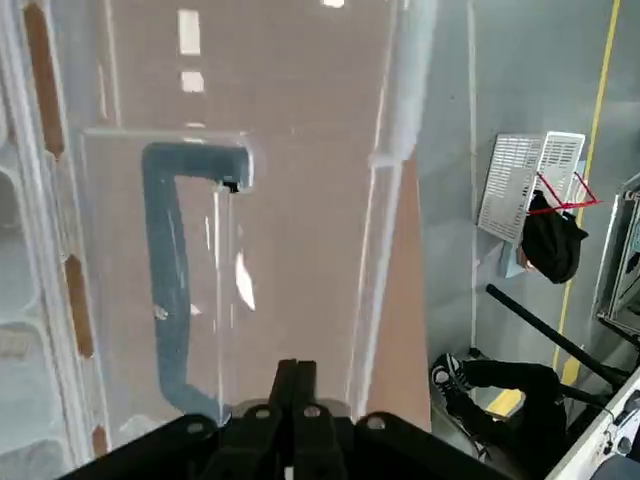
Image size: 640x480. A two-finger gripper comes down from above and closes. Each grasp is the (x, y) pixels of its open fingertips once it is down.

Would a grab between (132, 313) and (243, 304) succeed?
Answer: No

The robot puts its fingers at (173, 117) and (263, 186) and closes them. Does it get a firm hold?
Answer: Yes

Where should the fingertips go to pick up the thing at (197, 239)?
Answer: [[195, 119], [216, 208]]

